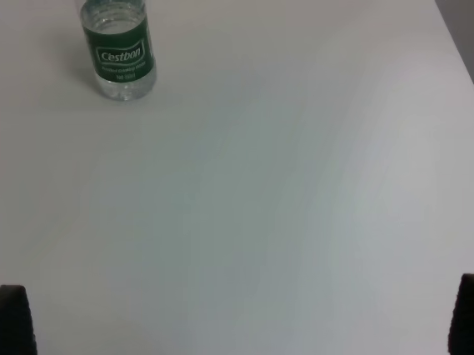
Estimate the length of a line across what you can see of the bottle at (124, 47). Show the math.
Physical span: about 5.4 cm
Edge pixels: (90, 53), (150, 43)
Span in the image = sqrt((150 - 90)^2 + (53 - 43)^2) = 61 px
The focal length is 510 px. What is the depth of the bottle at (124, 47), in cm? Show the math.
Distance = focal length * physical span / span in the image = 510 * 5.4 / 61 = 45.1 cm
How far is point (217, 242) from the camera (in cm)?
39.2
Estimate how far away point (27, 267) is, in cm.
36.9
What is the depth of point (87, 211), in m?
0.402
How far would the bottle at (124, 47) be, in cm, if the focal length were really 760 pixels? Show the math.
Distance = focal length * physical span / span in the image = 760 * 5.4 / 61 = 67.3 cm
